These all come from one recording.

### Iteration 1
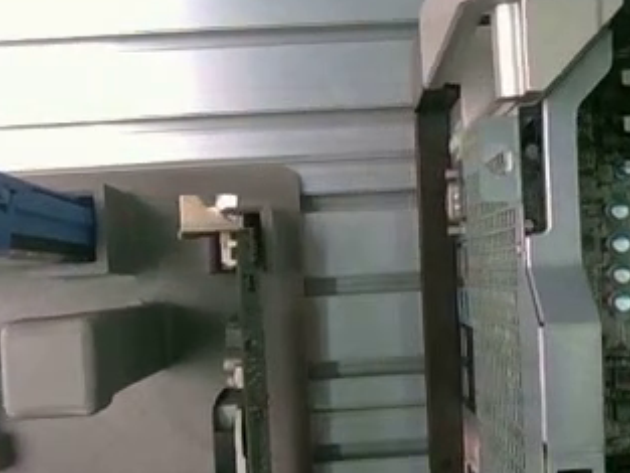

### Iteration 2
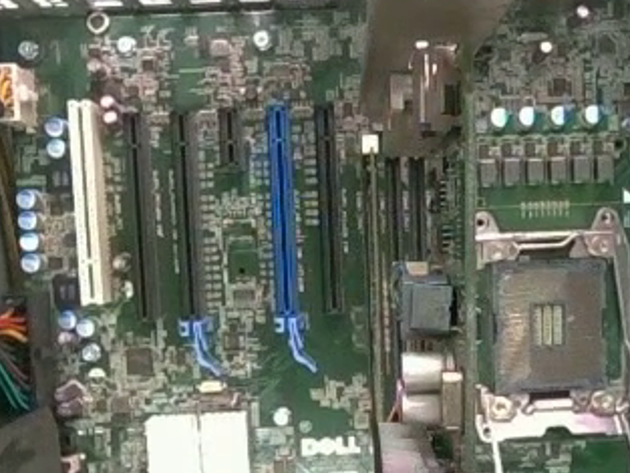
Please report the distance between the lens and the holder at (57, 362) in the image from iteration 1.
234 mm

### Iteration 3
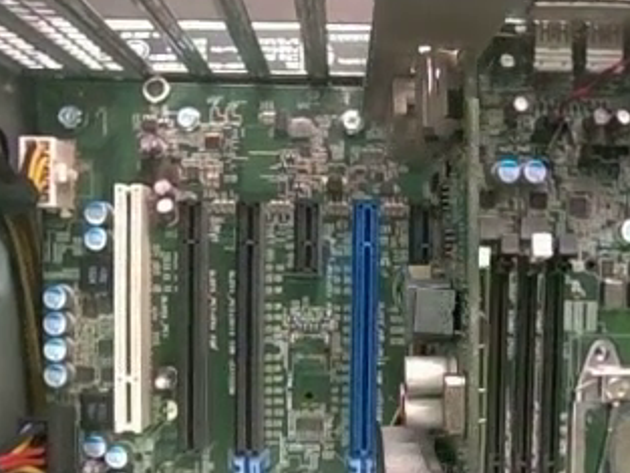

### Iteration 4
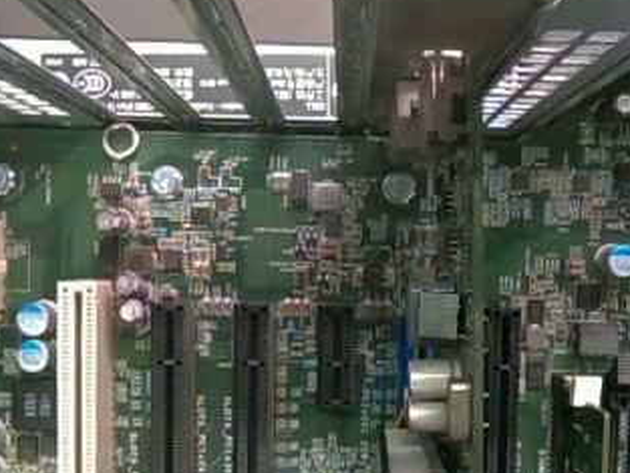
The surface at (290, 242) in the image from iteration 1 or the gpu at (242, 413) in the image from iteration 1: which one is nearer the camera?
the gpu at (242, 413) in the image from iteration 1
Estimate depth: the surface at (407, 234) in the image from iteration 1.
378 mm
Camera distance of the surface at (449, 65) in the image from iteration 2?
132 mm
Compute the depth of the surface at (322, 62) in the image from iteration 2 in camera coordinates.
352 mm
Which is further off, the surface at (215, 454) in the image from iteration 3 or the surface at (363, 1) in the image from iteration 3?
the surface at (215, 454) in the image from iteration 3
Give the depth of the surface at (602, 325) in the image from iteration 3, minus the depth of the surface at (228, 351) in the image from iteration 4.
81 mm
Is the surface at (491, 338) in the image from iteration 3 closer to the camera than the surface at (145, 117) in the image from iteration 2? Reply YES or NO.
YES
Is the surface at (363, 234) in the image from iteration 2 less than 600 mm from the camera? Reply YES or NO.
YES
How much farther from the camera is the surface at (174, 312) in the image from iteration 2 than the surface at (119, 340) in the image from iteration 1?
84 mm
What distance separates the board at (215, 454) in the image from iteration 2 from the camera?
348 mm
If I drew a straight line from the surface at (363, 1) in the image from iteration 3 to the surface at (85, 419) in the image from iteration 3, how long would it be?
176 mm
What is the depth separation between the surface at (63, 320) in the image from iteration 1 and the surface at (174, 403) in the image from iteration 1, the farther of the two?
137 mm
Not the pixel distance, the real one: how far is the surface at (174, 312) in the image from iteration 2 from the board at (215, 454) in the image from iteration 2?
65 mm
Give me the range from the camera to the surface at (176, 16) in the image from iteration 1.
388 mm
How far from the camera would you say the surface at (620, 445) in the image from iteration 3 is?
280 mm
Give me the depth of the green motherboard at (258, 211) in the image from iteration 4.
203 mm
